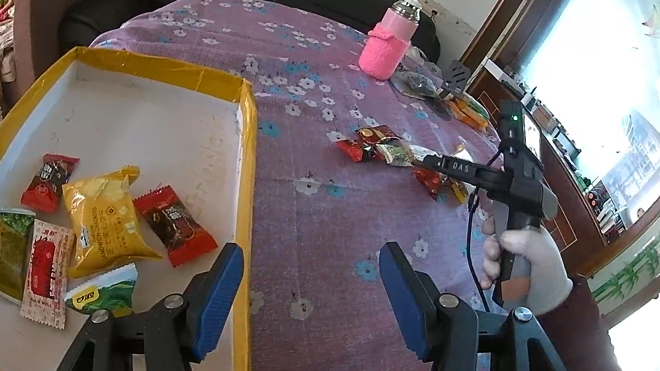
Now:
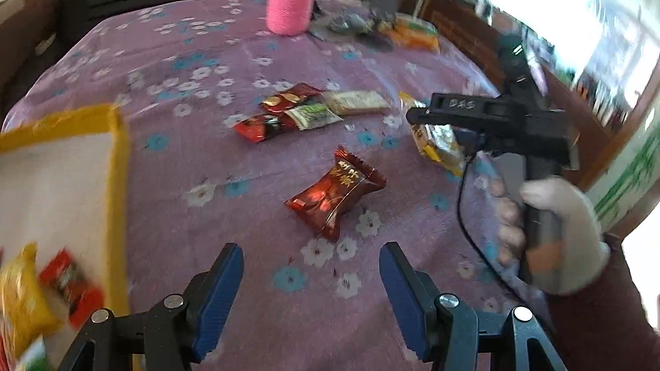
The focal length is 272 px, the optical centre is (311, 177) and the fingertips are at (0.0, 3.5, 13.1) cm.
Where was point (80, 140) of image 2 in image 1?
[197, 96]
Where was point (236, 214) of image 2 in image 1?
[334, 211]
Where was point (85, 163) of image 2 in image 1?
[199, 119]
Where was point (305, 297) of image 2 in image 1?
[375, 286]
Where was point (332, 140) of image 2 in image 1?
[404, 180]
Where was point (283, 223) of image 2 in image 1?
[366, 229]
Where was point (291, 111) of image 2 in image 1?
[381, 146]
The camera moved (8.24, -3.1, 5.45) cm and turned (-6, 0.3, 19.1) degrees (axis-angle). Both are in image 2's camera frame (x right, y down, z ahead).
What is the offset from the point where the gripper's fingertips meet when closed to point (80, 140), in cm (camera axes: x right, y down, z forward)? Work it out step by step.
In image 1: (197, 96)
Lens distortion: too large to triangulate
Depth: about 19.6 cm
Right of the camera: about -23.0 cm
Down from the camera: about -3.7 cm
From the fingertips = (right, down, depth) - fingertips = (-23.0, -3.7, 19.6) - (0.0, 3.5, 13.1) = (-23.0, -7.2, 6.5) cm
Would closing now pinch that exact spot? no
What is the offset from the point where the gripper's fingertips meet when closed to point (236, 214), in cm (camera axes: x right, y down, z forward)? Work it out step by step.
In image 1: (334, 211)
Lens distortion: small
Without the rotation = (334, 211) rotated by (6, -0.3, -19.1) degrees = (338, 174)
Shift in x = 338 - 236 = 102 px
Pixels from centre = 338 - 311 = 27 px
Depth = (focal length * move right - pixels from centre * move ahead) / shift = (272 * 8.24 - 27 * 5.45) / 102 = (2241.28 - 147.15) / 102 = 2094.13 / 102 = 20.5 cm
Right of the camera: about -5.8 cm
Down from the camera: about 2.9 cm
From the fingertips = (right, down, depth) - fingertips = (-5.8, 2.9, 20.5) - (0.0, 3.5, 13.1) = (-5.8, -0.6, 7.4) cm
Would closing now pinch that exact spot? no
